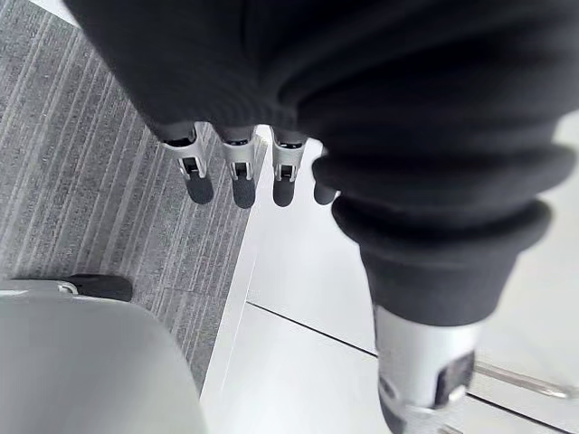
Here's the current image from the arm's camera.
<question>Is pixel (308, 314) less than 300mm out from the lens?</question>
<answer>No</answer>
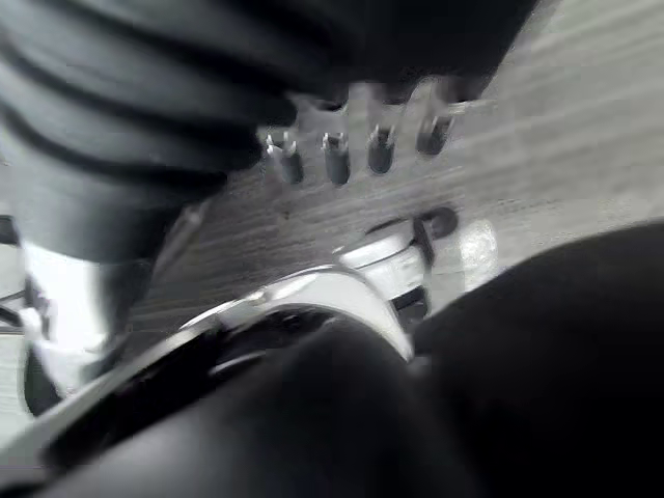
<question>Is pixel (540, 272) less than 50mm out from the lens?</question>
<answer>No</answer>
